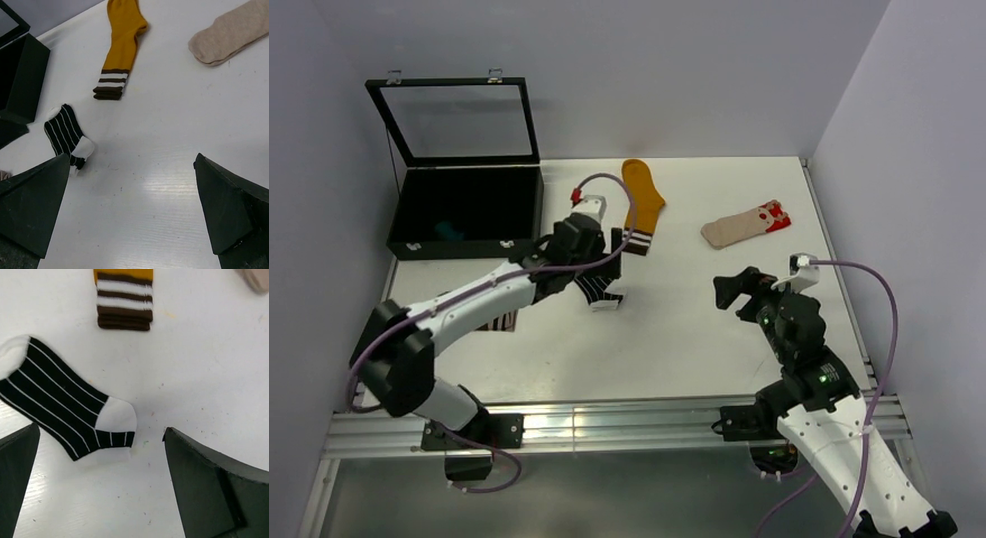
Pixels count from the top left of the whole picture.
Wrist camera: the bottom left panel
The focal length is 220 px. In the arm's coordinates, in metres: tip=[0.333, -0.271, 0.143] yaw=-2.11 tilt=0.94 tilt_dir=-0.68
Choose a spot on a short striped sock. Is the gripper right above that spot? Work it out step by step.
Short striped sock: at (63, 401)
Spot straight below the gripper: (86, 423)
Offset right in the image ≈ -0.030 m
Offset up in the image ≈ 0.026 m
Image right, in the arm's axes = (cos(yaw), sin(yaw)) = (cos(-2.11), sin(-2.11)) = (-0.513, -0.858)
Image up, in the arm's axes = (-sin(yaw), cos(yaw)) = (0.858, -0.513)
Move = offset right × image right + offset up × image up = -0.030 × (-0.513, -0.858) + 0.026 × (0.858, -0.513) = (0.038, 0.012) m
Target = tip + move = (0.333, -0.271) + (0.038, 0.012) = (0.371, -0.259) m
Length of the move = √(0.038² + 0.012²) = 0.040 m
Lined up (within 0.02 m)? 0.040 ≥ 0.02, so no
